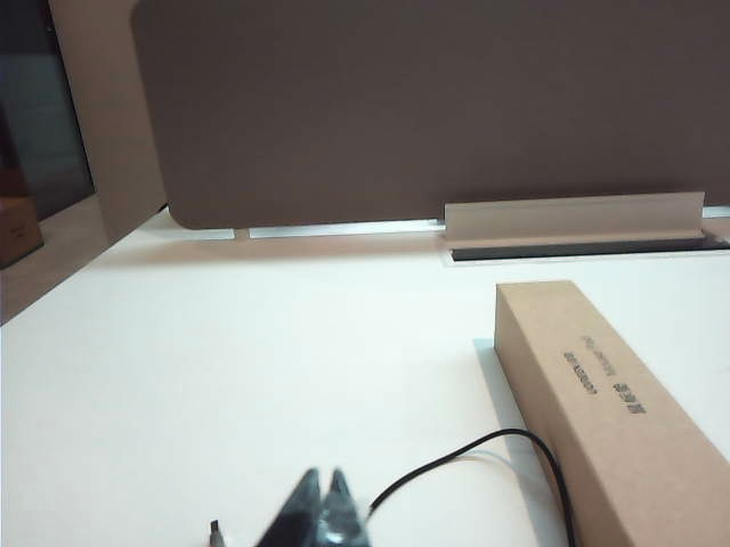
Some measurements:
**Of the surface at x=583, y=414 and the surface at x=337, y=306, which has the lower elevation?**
the surface at x=337, y=306

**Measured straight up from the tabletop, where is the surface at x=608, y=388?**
6.8 cm

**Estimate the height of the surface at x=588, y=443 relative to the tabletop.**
6.8 cm

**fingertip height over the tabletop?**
18.3 cm

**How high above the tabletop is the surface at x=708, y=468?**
6.9 cm

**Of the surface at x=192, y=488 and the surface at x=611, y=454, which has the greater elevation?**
the surface at x=611, y=454

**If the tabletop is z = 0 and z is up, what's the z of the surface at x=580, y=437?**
6.7 cm

